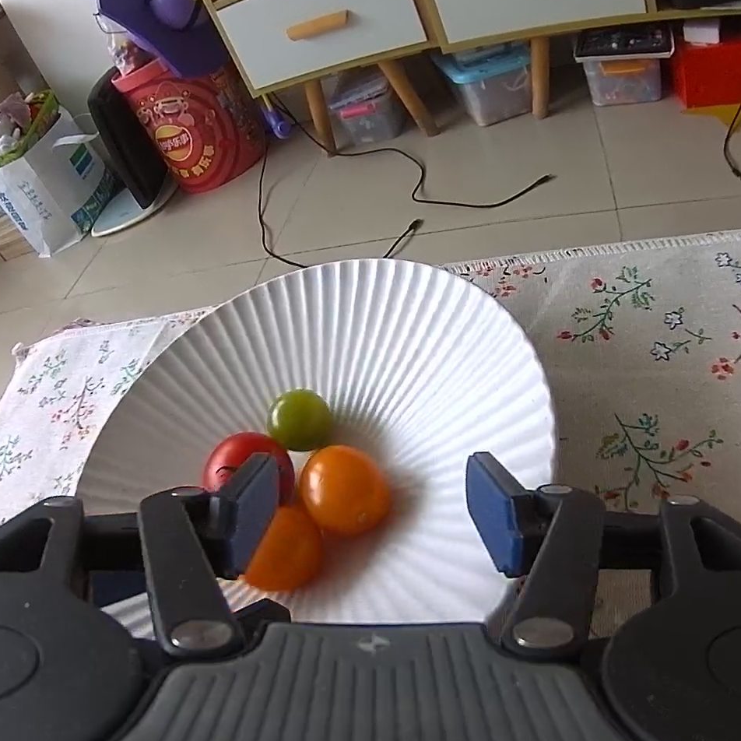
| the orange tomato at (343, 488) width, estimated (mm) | 30 |
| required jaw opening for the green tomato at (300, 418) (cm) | 2.6 |
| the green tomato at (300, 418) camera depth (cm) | 23.1 |
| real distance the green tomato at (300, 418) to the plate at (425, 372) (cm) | 5.4 |
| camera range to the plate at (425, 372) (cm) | 23.2 |
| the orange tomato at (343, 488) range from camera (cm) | 19.9 |
